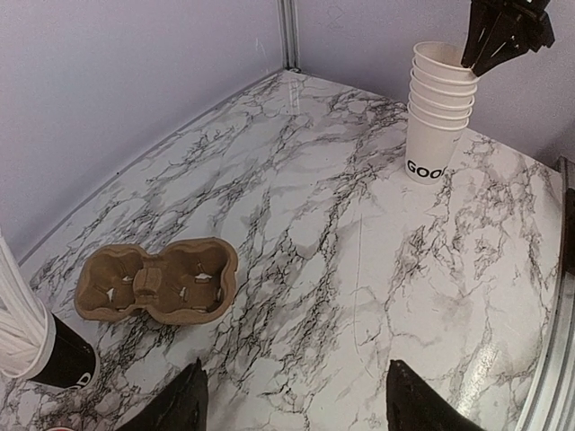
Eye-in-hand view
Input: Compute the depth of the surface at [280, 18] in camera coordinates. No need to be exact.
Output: Around 67 centimetres
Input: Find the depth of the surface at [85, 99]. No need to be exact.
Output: Around 41 centimetres
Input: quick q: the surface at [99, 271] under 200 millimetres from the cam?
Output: No
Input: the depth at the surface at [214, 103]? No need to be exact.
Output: Around 64 centimetres
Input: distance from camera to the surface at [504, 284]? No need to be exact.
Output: Around 31 centimetres
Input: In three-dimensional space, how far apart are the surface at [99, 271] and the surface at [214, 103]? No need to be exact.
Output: Around 46 centimetres
